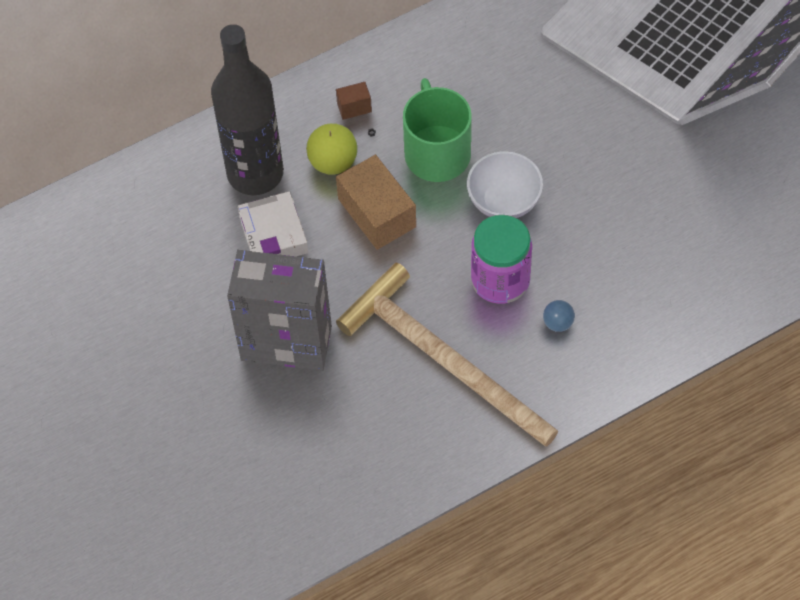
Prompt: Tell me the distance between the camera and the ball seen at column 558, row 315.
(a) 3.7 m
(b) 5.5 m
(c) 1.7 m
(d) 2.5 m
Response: (d)

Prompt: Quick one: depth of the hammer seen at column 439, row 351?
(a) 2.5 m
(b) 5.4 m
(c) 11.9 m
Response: (a)

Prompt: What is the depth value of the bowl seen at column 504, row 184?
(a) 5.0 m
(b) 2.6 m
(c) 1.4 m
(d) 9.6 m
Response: (b)

